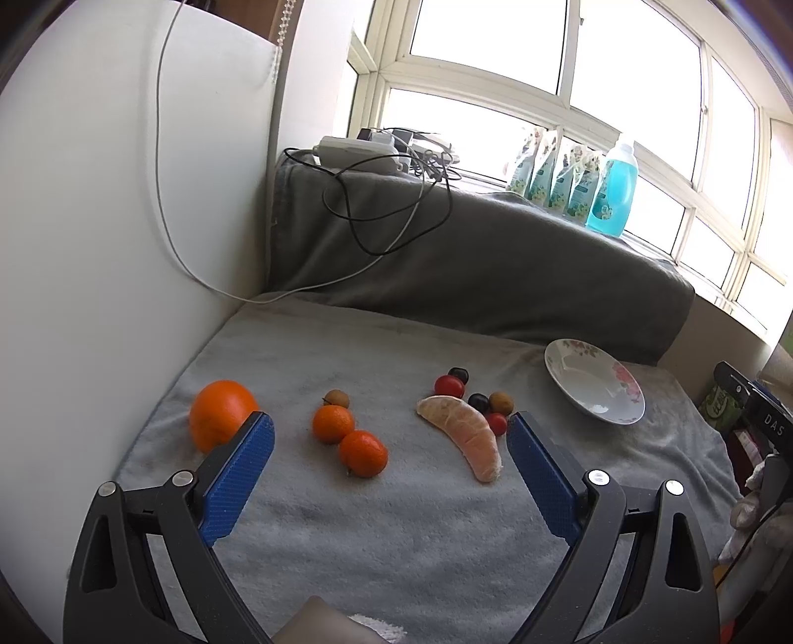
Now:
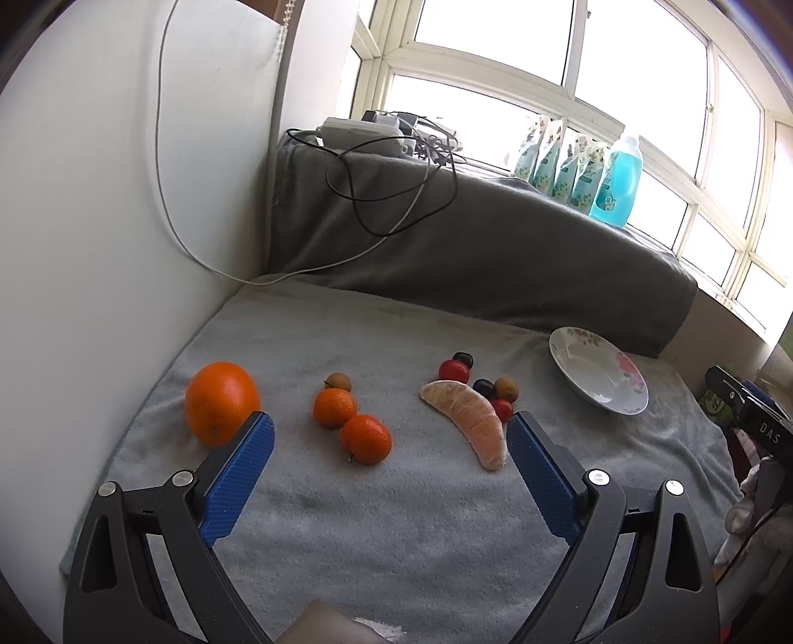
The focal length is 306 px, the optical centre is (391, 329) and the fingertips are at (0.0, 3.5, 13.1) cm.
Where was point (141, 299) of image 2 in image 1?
[145, 318]
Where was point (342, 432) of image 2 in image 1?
[340, 447]
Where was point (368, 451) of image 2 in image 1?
[365, 465]
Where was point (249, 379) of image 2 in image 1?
[251, 397]
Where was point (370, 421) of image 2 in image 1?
[367, 436]
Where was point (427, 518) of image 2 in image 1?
[422, 529]
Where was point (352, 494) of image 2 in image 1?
[350, 507]
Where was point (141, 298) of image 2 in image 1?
[146, 317]
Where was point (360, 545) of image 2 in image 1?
[358, 555]
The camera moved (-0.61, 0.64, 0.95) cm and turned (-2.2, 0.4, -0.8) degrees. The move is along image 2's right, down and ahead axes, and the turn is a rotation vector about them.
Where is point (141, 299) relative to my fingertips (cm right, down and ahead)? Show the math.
In image 1: (145, 318)
Lens distortion: too large to triangulate
Depth ~ 20.4 cm
Right of the camera ~ -22.2 cm
Down from the camera ~ -2.7 cm
Offset = (right, down, depth) - fingertips = (-22.2, -2.7, 20.4) - (0.0, 3.5, 13.1) = (-22.2, -6.2, 7.3) cm
Between the fingers? no
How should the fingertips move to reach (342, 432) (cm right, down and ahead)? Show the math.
In image 1: (340, 447)
Lens distortion: small
Without the rotation = (340, 447) rotated by (2.2, -0.4, 0.8) degrees = (337, 433)
Parallax in x = 337 - 342 = -5 px, too small to triangulate
Depth ~ 22.8 cm
Right of the camera ~ -3.8 cm
Down from the camera ~ 8.0 cm
Offset = (right, down, depth) - fingertips = (-3.8, 8.0, 22.8) - (0.0, 3.5, 13.1) = (-3.8, 4.5, 9.7) cm
Between the fingers? no
